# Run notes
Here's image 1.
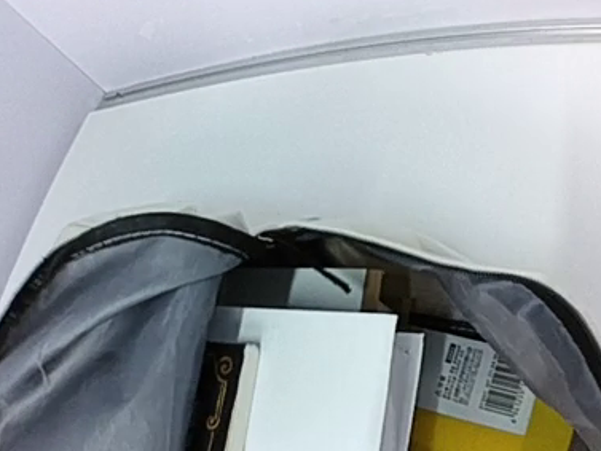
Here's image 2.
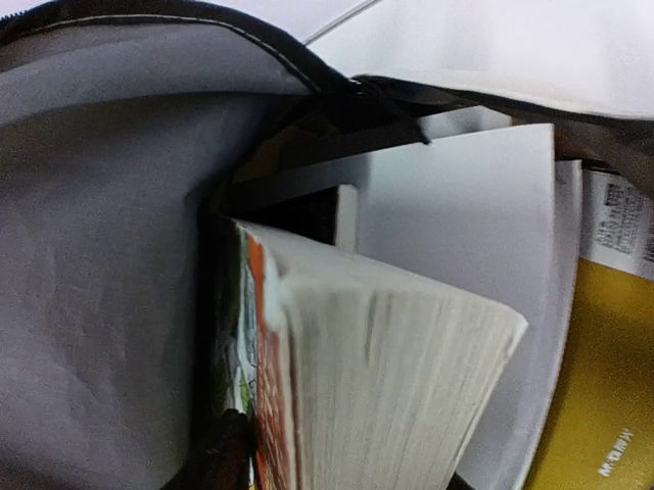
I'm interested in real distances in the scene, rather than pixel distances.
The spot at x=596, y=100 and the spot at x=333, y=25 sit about 44.4 cm from each other.
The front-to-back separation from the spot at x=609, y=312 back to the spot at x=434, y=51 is 15.7 cm.
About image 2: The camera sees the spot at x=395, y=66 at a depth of 31.9 cm.
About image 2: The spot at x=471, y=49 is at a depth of 24.1 cm.
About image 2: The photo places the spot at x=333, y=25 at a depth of 48.2 cm.
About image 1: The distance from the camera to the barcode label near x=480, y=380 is 27.4 cm.
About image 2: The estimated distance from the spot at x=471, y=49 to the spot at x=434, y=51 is 4.3 cm.
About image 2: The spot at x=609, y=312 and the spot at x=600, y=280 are 1.6 cm apart.
